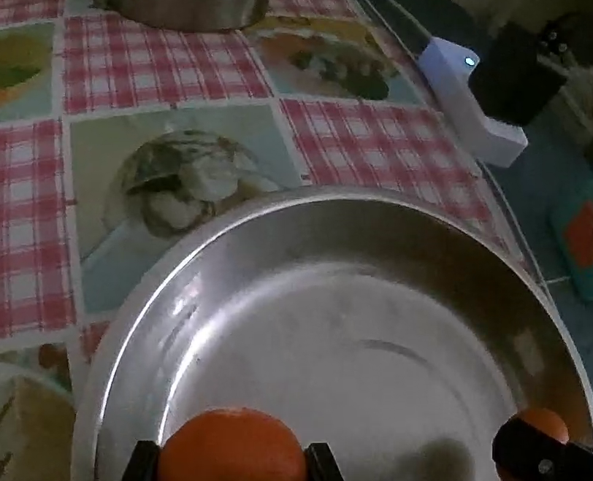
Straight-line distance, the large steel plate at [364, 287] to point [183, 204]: 9.5 cm.
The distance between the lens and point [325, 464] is 9.7 cm.
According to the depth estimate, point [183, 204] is 21.0 cm from the camera.
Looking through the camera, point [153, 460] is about 9.7 cm away.
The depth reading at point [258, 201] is 18.1 cm.
